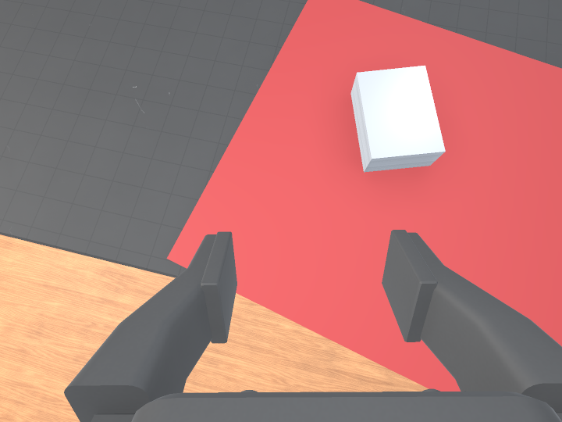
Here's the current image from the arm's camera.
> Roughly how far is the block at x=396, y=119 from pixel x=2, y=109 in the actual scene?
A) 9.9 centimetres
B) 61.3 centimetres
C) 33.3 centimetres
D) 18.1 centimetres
C
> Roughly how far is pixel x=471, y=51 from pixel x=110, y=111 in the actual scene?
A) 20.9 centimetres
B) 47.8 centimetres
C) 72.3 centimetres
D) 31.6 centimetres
D
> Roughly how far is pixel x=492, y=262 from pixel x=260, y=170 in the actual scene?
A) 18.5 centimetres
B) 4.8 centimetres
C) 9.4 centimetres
A
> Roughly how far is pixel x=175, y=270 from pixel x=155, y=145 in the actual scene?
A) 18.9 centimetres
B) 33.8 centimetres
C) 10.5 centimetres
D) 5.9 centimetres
C
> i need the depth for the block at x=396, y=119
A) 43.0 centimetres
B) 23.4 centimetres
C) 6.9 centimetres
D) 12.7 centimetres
B
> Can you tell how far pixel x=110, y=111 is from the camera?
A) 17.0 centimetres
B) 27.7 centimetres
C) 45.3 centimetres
B
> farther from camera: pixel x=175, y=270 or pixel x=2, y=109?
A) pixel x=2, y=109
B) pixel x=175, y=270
A
